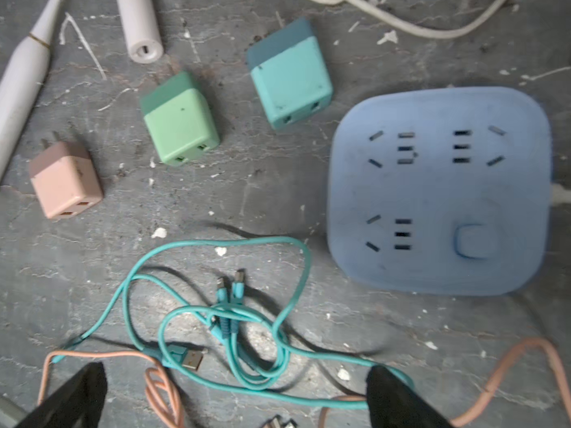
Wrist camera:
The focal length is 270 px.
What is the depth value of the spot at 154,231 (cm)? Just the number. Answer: 20.0
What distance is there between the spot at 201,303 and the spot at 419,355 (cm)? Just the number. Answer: 14.6
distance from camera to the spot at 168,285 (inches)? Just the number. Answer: 7.3
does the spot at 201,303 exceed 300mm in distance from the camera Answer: No.
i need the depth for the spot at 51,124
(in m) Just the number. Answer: 0.208
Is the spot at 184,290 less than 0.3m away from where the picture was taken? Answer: Yes.
